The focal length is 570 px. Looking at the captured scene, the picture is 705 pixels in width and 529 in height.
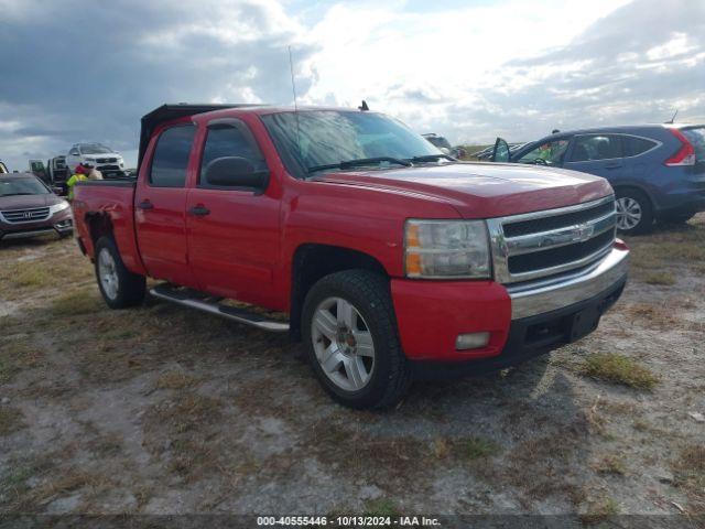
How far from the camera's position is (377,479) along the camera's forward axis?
265 centimetres

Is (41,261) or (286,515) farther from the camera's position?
(41,261)

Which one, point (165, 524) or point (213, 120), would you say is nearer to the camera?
point (165, 524)

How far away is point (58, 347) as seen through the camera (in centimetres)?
497

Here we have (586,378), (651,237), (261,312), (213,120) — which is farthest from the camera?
(651,237)

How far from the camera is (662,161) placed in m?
8.08

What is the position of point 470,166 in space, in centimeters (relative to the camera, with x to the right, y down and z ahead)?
(82, -67, 391)

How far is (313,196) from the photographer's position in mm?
3367

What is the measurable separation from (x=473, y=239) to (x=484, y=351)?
56cm

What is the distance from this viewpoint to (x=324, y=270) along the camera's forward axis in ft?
11.9

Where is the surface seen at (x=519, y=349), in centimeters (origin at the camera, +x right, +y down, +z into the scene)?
(85, 43, 289)

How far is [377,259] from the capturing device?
2977 millimetres

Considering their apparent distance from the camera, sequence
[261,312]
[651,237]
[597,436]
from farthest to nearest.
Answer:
[651,237] > [261,312] > [597,436]

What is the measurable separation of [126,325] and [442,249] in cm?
377

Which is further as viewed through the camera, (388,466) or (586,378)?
(586,378)

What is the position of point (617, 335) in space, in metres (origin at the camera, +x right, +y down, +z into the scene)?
(2.03, 0.54, 4.34)

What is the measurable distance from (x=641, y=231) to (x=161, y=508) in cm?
794

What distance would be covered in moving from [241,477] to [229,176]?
180 cm

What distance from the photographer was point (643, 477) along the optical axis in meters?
2.57

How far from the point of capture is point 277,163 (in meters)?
3.70

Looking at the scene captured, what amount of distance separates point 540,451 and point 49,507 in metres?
2.35

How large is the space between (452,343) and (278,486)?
1.07m

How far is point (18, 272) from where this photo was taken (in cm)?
888
